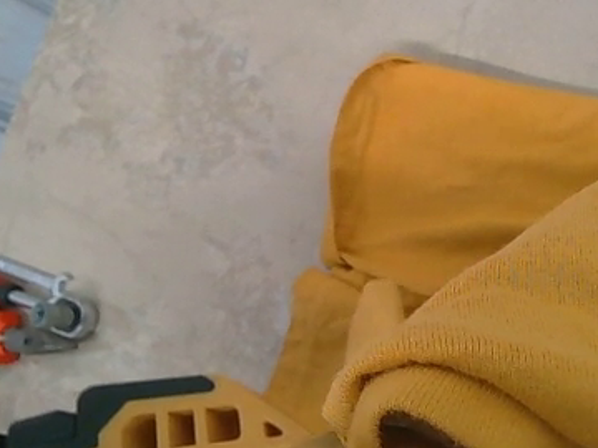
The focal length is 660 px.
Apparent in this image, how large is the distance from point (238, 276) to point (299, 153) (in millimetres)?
83

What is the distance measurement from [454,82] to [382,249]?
0.308ft

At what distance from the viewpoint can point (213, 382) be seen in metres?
0.198

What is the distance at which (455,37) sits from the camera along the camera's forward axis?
0.349 meters

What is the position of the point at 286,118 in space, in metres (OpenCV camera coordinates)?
(-0.007, -0.064, 0.403)

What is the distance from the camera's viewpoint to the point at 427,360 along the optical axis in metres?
0.073

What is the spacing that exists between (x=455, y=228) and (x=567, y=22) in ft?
0.387

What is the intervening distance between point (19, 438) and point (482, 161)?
0.228 m

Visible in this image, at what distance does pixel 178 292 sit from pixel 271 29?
0.179m

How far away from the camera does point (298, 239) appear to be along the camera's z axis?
1.251 ft

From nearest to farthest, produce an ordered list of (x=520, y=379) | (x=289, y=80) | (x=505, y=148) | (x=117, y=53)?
(x=520, y=379)
(x=505, y=148)
(x=289, y=80)
(x=117, y=53)

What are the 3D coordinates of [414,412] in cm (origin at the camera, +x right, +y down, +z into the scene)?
(1.3, 2.0, 7.0)

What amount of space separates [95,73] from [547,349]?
495 mm

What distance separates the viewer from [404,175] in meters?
0.339

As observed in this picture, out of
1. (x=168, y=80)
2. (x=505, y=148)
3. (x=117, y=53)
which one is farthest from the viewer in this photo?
(x=117, y=53)

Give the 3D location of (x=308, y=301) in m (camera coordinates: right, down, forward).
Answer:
(0.005, 0.042, 0.354)

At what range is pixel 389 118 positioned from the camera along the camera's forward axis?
1.147 ft

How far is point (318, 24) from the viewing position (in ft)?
1.323

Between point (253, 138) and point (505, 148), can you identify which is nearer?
point (505, 148)

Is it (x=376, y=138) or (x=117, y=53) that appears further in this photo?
(x=117, y=53)

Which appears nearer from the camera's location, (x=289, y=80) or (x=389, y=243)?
(x=389, y=243)

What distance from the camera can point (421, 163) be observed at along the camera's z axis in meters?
0.335

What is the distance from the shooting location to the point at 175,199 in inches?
17.39
